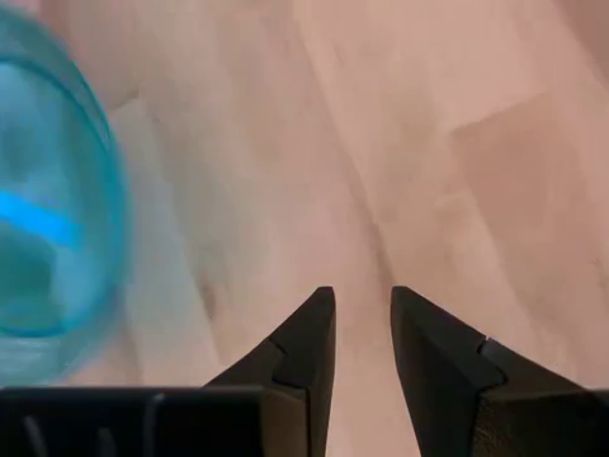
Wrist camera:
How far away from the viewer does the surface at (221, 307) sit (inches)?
Around 7.9 in.

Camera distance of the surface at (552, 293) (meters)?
I'd estimate 0.161 m.

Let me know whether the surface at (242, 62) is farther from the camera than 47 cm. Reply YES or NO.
NO

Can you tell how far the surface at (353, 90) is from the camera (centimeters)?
19.2 cm.

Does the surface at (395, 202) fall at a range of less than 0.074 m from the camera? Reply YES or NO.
NO

